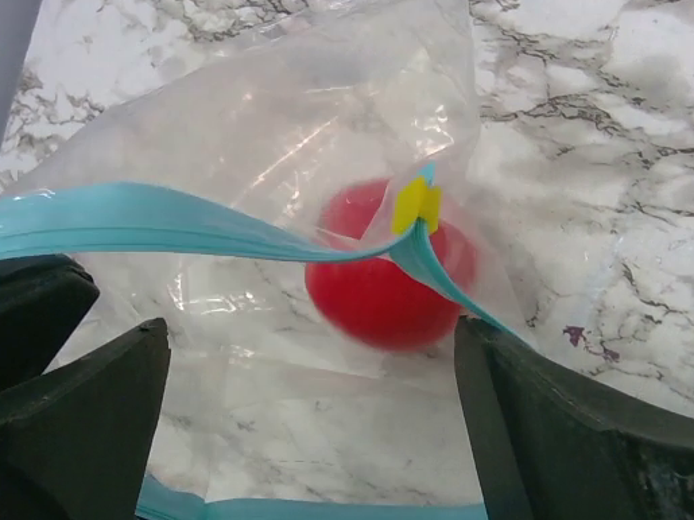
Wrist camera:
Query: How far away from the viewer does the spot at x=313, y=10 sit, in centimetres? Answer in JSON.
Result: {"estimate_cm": 32.5}
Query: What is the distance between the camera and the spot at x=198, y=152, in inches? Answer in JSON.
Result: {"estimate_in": 14.0}
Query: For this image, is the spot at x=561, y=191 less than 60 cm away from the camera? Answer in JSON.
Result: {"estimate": true}
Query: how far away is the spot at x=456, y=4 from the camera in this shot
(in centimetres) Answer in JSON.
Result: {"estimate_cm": 28.2}
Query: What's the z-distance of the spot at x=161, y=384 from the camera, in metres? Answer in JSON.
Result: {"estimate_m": 0.141}
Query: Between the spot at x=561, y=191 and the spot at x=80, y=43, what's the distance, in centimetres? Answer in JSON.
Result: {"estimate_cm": 40.6}
